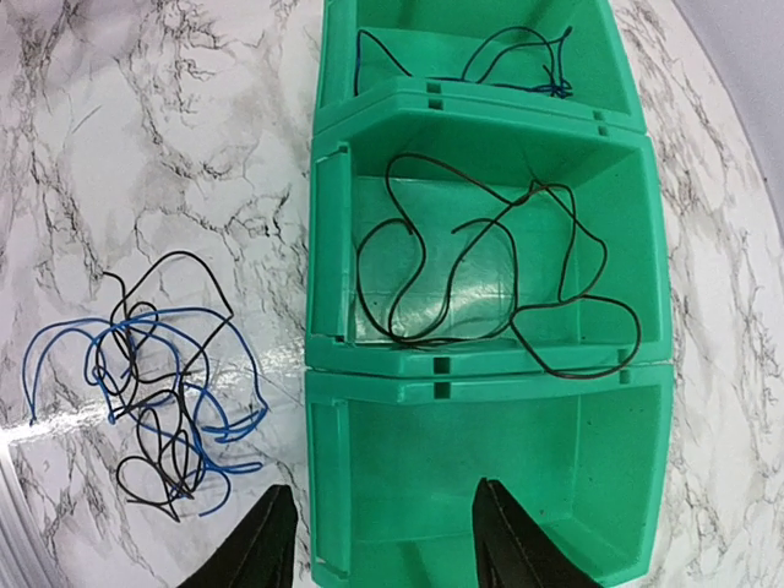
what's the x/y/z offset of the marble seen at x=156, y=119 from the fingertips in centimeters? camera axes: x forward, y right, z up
14.5, -15.2, 16.6
